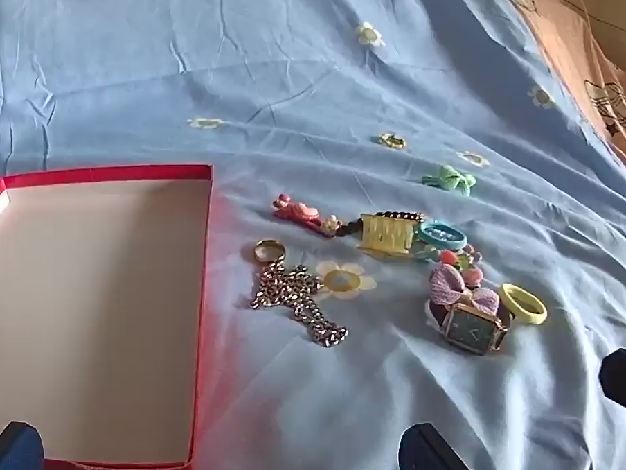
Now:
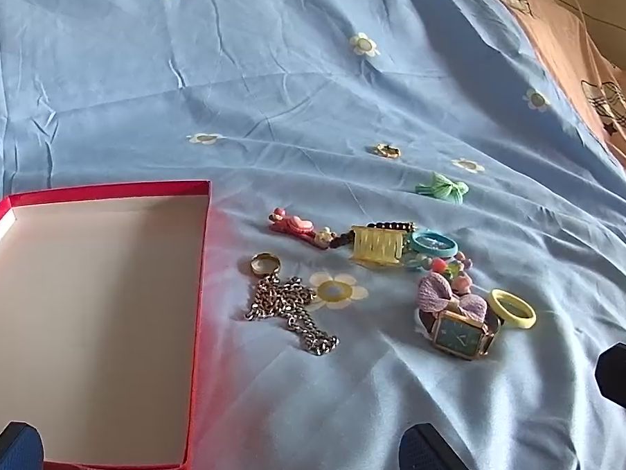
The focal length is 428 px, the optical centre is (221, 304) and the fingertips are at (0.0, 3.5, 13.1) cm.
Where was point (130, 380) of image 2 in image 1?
[127, 370]
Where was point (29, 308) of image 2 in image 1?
[21, 292]
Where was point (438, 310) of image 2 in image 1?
[451, 303]
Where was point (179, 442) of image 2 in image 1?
[183, 439]
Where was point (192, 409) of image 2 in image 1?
[196, 403]
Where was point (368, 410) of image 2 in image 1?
[380, 406]
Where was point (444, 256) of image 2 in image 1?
[454, 248]
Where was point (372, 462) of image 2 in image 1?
[386, 460]
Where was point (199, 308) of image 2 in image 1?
[203, 295]
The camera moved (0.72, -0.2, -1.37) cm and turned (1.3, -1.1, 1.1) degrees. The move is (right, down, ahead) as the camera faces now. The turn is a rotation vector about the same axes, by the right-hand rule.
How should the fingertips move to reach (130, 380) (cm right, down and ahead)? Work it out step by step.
Match in image 1: (127, 370)
Lens distortion: small
Without the rotation = (127, 370) rotated by (-1.3, 1.1, -1.1) degrees = (137, 381)
Disparity in x = 137 - 130 = 7 px, too small to triangulate
Depth by eye: about 24.0 cm
Right of the camera: about -5.2 cm
Down from the camera: about 4.4 cm
From the fingertips = (right, down, depth) - fingertips = (-5.2, 4.4, 24.0) - (0.0, 3.5, 13.1) = (-5.2, 0.9, 10.9) cm
If I closed now, would that point be between the fingertips? no
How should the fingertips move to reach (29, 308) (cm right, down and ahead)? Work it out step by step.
Match in image 1: (21, 292)
Lens distortion: too large to triangulate
Depth by eye: about 29.4 cm
Right of the camera: about -14.2 cm
Down from the camera: about 0.3 cm
From the fingertips = (right, down, depth) - fingertips = (-14.2, 0.3, 29.4) - (0.0, 3.5, 13.1) = (-14.2, -3.2, 16.3) cm
If I closed now, would that point be between the fingertips? no
